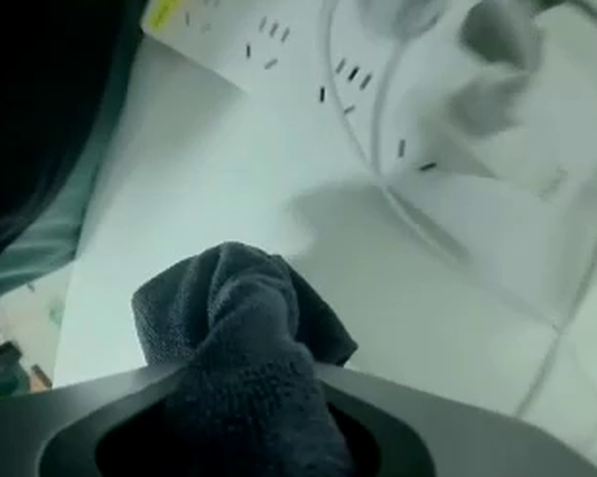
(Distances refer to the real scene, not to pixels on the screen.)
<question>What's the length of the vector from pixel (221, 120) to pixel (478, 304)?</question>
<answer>21.9 cm</answer>
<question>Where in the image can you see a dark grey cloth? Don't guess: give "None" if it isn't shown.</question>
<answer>(246, 358)</answer>
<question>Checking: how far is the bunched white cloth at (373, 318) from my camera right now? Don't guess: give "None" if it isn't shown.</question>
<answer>None</answer>
